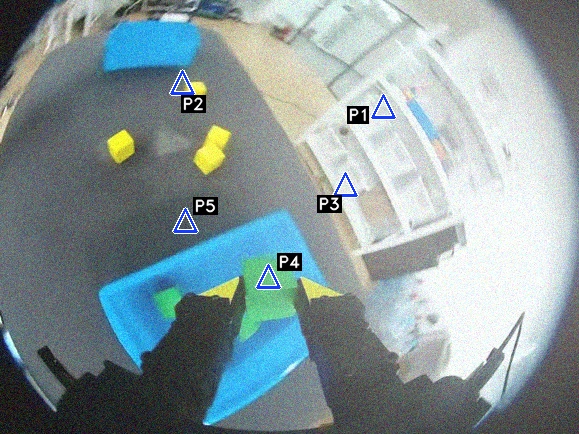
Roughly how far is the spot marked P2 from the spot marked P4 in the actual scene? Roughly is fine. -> It comes to 0.41 metres.
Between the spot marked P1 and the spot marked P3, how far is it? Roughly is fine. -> Roughly 0.69 metres.
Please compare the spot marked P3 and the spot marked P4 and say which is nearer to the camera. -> Pretty sure it's the spot marked P4.
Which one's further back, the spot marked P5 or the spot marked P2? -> the spot marked P2
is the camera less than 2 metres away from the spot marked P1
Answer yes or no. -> yes
